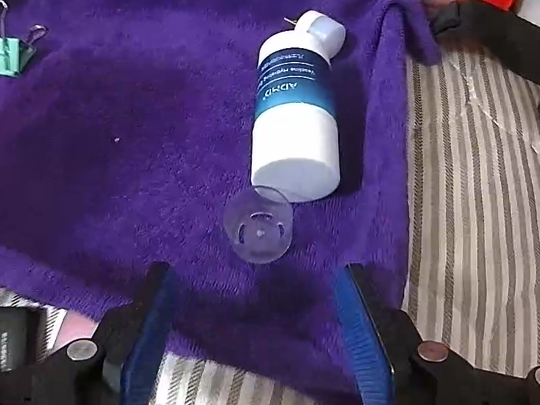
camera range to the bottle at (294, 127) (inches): 6.2
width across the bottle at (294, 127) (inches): 1.3
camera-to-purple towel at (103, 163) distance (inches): 7.7
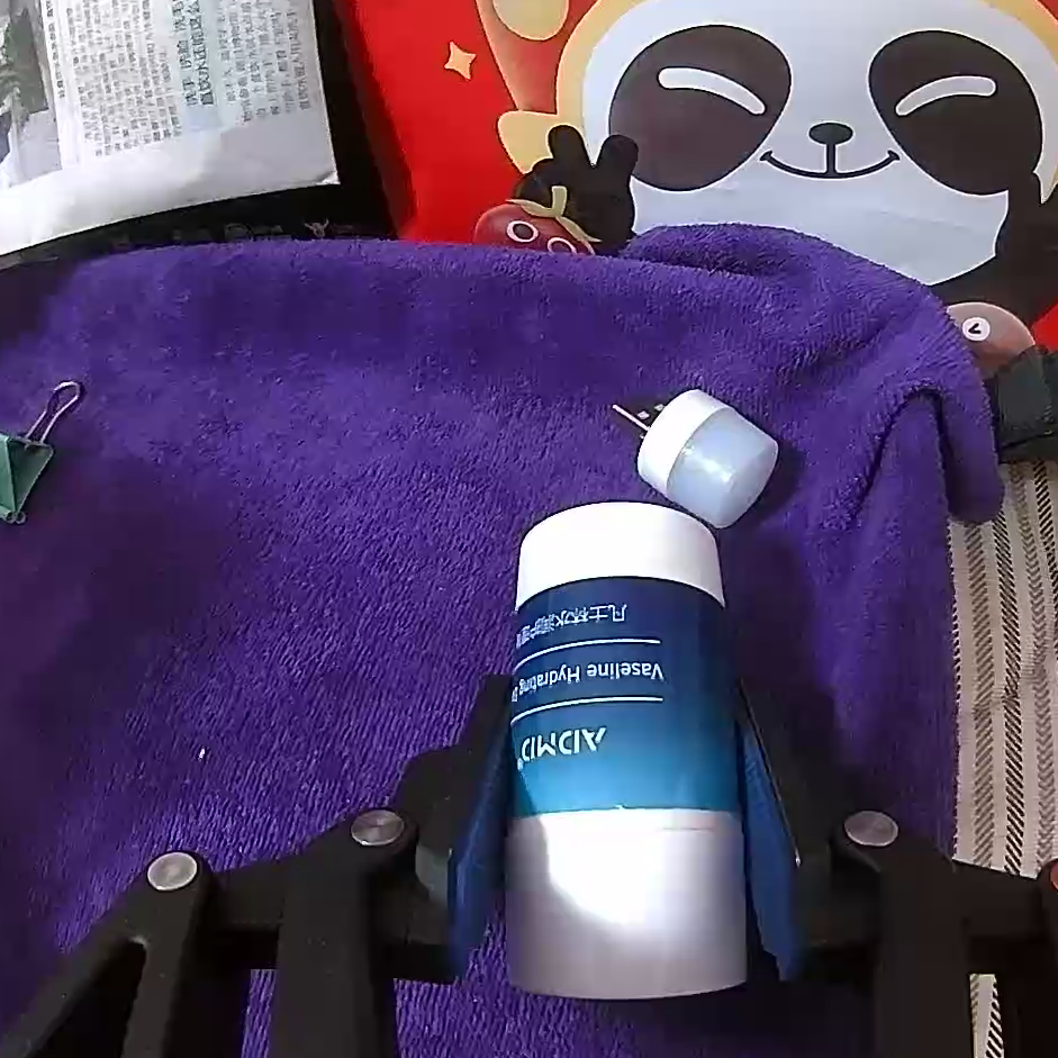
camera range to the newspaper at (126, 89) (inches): 4.7
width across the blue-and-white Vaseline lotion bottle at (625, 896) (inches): 1.3
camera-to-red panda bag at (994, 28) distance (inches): 3.7
